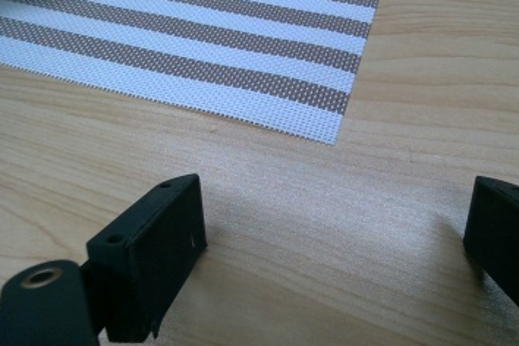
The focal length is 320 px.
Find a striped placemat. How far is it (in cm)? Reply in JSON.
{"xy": [245, 56], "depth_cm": 13.9}
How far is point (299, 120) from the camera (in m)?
0.123
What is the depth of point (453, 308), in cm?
9.1
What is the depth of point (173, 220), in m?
0.071
